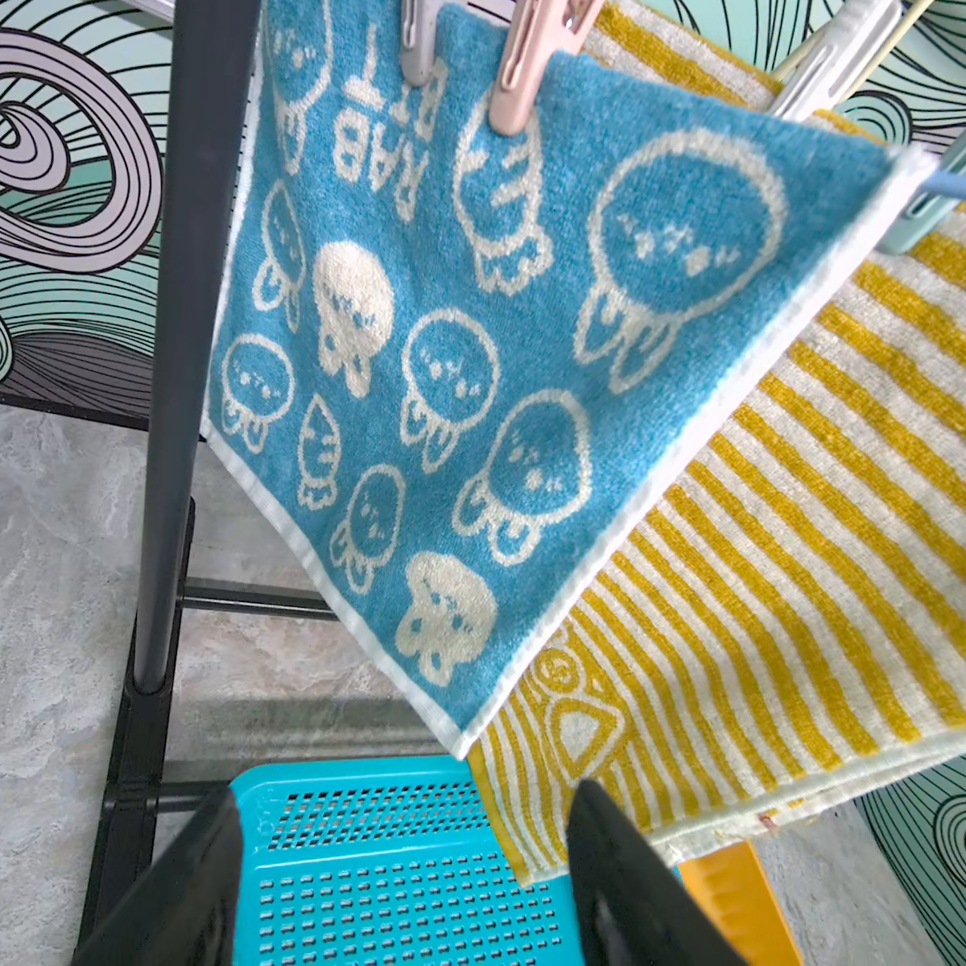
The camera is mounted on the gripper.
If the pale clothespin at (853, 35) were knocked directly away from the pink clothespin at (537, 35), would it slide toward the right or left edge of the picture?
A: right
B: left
A: right
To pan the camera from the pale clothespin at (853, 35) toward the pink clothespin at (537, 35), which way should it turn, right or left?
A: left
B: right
A: left
